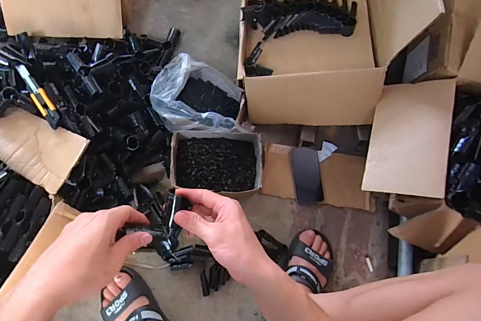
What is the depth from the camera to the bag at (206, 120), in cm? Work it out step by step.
Opposite edges: (150, 92), (242, 92)
Real size across the line of sight: about 23.5 cm
Size in the image = 242 - 150 = 92 px
Focal length: about 290 px
Distance from the camera = focal length * real size / size in the image = 290 * 23.5 / 92 = 74.1 cm
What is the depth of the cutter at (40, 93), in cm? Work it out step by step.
Opposite edges: (16, 65), (59, 125)
Real size across the line of sight: about 17.2 cm
Size in the image = sqrt((59 - 16)^2 + (125 - 65)^2) = 74 px
Distance from the camera = focal length * real size / size in the image = 290 * 17.2 / 74 = 67.4 cm
